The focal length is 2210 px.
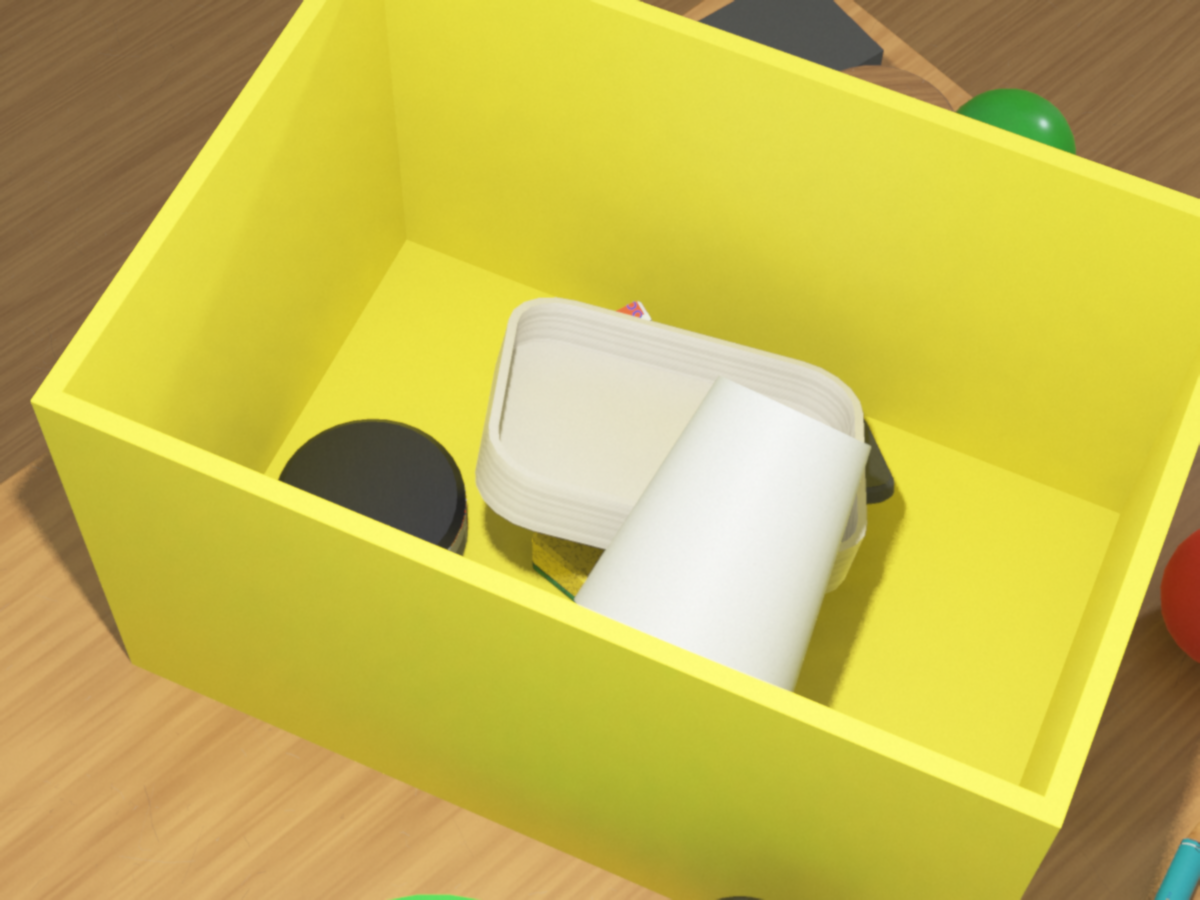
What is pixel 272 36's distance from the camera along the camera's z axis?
6.831 ft

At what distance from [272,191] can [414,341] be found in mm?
171

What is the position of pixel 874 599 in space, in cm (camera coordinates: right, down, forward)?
(12.3, 6.7, 98.7)

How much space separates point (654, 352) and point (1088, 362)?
185 millimetres

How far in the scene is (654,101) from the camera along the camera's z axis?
2.986ft

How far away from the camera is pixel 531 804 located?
0.90 metres

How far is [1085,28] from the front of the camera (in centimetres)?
210.8

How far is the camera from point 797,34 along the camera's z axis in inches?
40.74

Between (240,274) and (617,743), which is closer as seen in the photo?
(617,743)

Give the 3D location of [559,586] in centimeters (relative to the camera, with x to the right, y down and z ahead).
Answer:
(-1.8, 6.1, 98.1)

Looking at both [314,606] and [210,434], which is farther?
[210,434]

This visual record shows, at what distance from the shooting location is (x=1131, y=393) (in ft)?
3.06

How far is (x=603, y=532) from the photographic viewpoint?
864 millimetres

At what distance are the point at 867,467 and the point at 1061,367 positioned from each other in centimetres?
9.2

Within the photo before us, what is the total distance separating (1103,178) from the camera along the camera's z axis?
836mm

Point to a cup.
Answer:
(735,535)

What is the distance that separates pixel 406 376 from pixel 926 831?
1.277ft

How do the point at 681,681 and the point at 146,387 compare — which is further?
the point at 146,387
